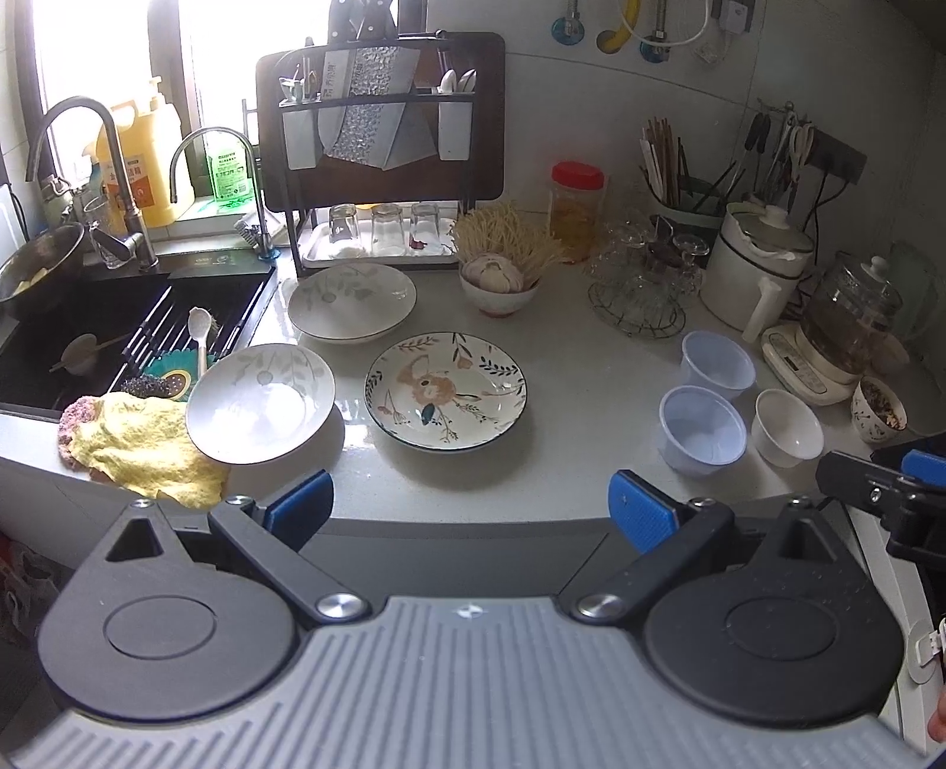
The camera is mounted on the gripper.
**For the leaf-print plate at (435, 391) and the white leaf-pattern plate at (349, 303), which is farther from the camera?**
The white leaf-pattern plate.

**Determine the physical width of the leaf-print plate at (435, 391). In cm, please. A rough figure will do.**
18 cm.

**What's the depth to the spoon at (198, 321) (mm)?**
664 mm.

